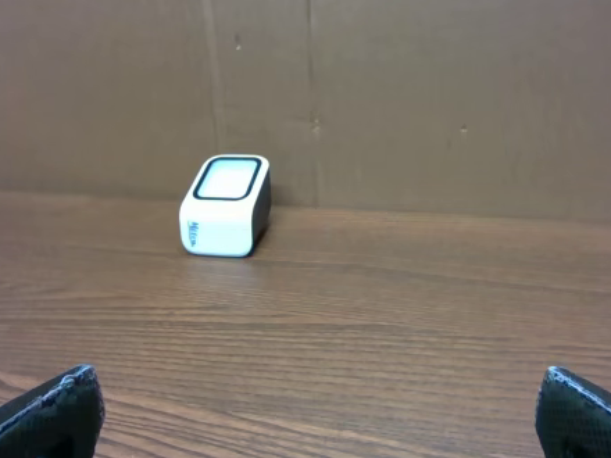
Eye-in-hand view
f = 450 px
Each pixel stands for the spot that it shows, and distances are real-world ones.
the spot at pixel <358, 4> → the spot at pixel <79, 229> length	18.9 inches.
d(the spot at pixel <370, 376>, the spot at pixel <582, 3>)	18.0 inches.
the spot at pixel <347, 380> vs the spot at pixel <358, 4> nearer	The spot at pixel <347, 380>.
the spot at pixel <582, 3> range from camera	18.7 inches.
